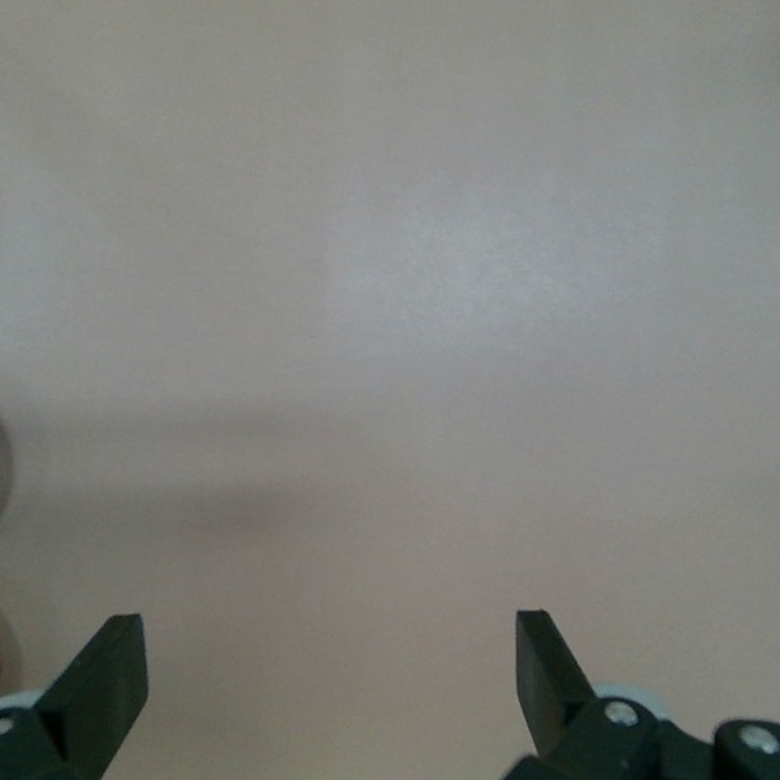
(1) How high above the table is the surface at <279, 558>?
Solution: It's 0 mm up.
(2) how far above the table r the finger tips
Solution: I'd estimate 470 mm.
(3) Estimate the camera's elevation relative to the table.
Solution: The camera is at 627 mm.
